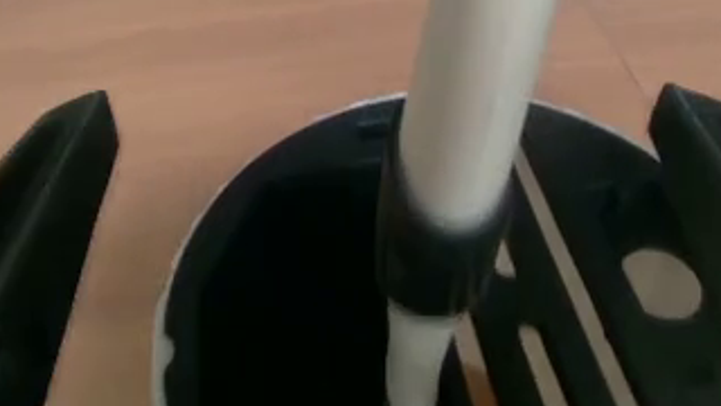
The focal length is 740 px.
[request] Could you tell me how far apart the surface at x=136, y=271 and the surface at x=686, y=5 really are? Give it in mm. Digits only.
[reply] 448
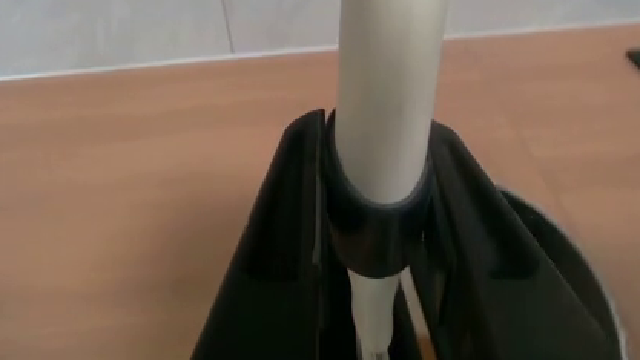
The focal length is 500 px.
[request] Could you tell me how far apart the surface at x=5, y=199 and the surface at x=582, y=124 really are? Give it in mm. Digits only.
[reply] 589
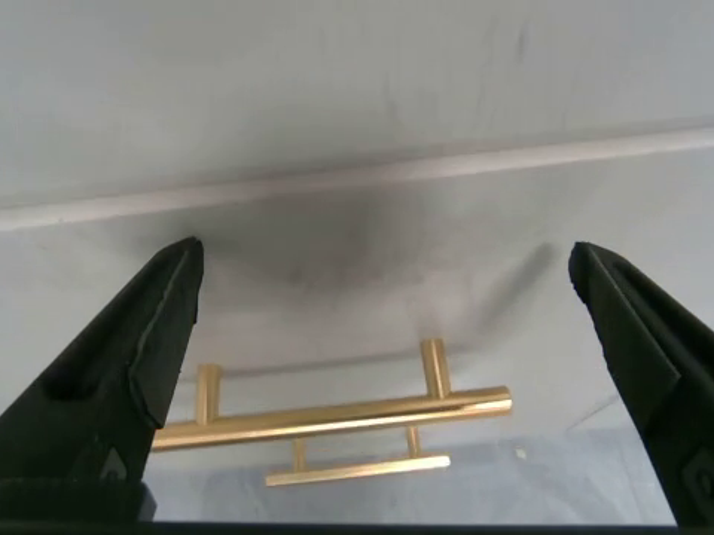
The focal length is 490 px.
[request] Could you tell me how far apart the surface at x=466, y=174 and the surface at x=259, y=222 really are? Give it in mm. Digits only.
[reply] 60
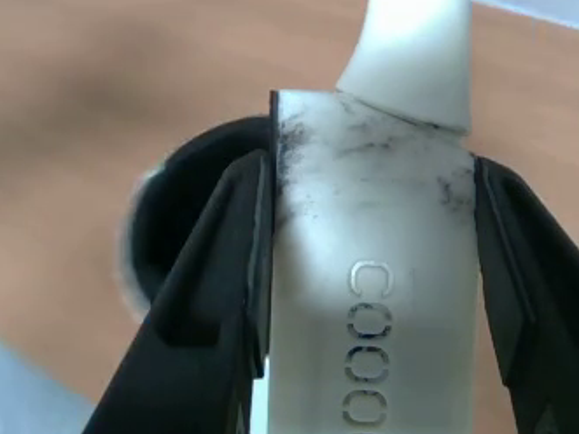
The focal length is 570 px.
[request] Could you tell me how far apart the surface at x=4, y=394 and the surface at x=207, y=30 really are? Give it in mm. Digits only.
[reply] 1036
